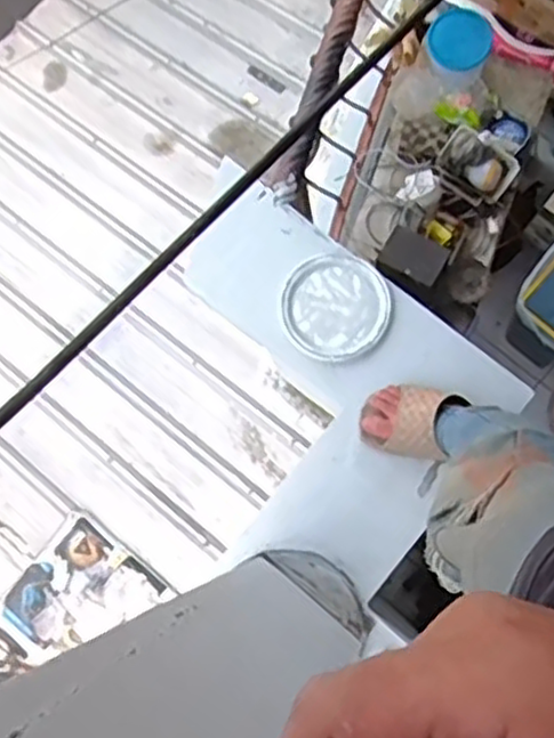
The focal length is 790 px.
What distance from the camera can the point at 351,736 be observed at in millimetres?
165

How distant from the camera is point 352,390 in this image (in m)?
1.254

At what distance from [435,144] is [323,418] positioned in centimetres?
79.0

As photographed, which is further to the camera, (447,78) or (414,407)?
(447,78)

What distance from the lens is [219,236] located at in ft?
4.221

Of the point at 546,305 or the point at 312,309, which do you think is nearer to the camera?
the point at 312,309

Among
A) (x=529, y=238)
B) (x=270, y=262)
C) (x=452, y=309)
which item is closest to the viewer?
(x=270, y=262)

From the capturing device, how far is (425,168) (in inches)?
70.09

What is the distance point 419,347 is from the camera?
4.055ft

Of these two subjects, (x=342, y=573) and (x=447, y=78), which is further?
(x=447, y=78)

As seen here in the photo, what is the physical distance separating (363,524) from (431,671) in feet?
3.490

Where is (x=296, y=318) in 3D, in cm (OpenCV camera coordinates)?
(3.2, -8.1, 127.2)

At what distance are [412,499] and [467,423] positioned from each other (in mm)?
206

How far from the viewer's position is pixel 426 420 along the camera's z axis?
1.147 meters

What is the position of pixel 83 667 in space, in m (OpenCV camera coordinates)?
(-0.096, 0.150, 0.411)

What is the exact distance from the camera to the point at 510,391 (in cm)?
120.8

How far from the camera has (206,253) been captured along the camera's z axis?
1283 mm

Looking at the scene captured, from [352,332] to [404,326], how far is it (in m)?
0.084

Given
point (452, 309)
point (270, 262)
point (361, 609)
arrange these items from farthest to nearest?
point (452, 309), point (270, 262), point (361, 609)

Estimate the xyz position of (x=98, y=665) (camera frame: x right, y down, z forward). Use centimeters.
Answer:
(-9.4, 15.7, 43.3)

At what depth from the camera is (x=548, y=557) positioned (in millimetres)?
493

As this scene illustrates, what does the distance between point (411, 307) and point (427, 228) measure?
565mm

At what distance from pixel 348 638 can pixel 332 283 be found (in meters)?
0.542
